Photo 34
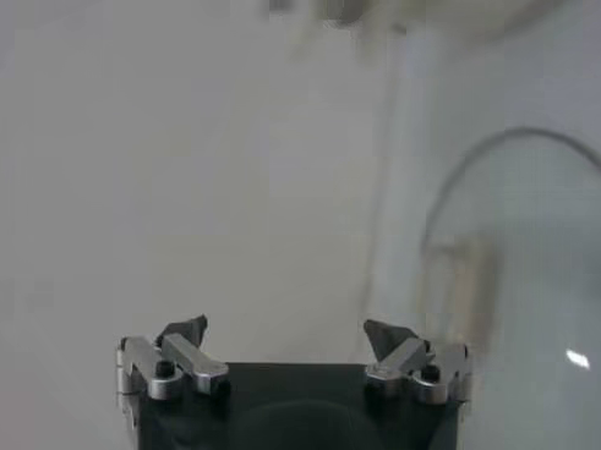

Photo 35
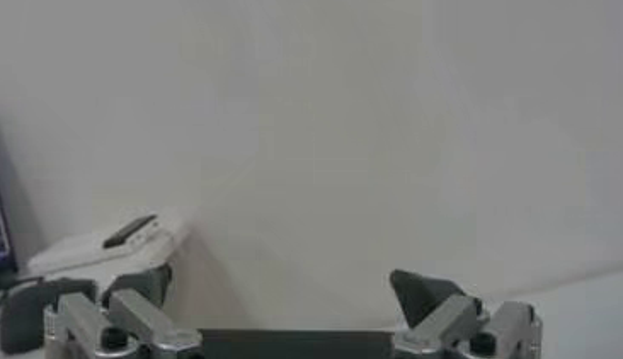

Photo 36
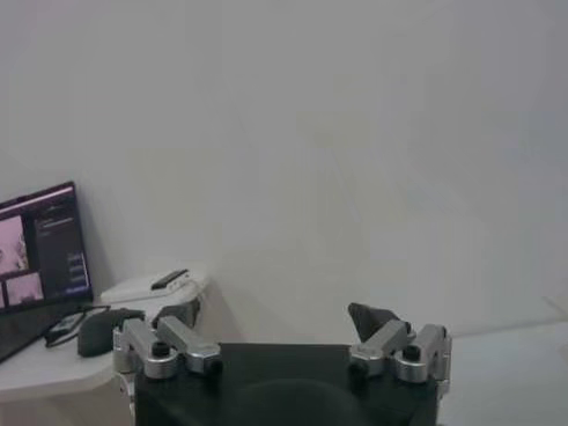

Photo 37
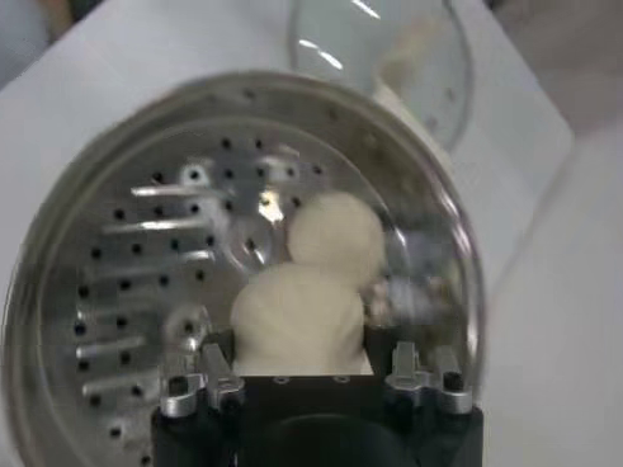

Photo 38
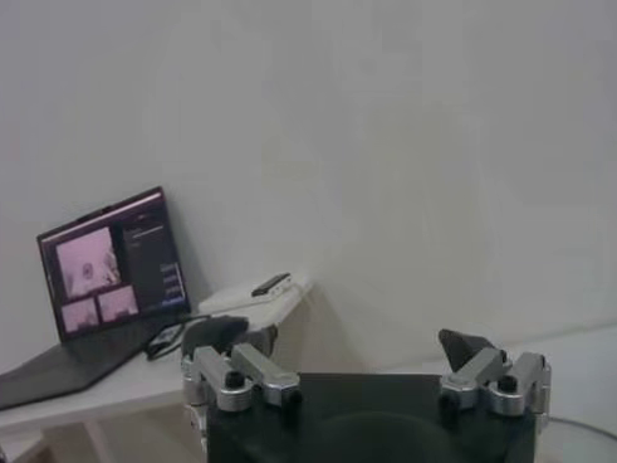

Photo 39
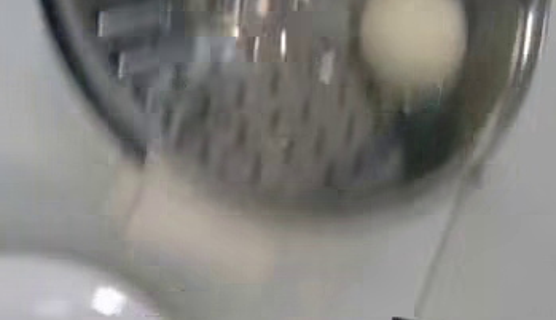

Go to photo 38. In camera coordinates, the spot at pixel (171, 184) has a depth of 33.3 in.
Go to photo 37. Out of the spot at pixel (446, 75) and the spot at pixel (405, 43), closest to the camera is the spot at pixel (405, 43).
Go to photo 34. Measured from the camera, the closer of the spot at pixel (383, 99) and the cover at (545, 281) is the cover at (545, 281).
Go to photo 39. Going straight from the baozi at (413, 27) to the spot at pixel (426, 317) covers 13.2 in.
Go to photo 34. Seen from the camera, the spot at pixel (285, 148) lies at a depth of 25.8 in.
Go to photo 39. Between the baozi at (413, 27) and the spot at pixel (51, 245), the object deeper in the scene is the spot at pixel (51, 245).
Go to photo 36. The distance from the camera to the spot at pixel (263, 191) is 27.8 in.
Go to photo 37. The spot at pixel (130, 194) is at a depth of 10.5 in.
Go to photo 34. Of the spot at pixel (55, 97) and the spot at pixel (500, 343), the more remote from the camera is the spot at pixel (55, 97).
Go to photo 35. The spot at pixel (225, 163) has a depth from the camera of 28.3 in.
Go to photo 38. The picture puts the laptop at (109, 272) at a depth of 35.5 in.
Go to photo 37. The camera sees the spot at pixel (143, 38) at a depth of 16.5 in.
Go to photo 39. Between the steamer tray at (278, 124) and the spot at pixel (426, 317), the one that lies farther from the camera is the spot at pixel (426, 317).
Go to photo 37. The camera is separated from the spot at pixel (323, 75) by 20.3 in.
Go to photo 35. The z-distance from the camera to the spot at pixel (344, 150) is 27.1 in.
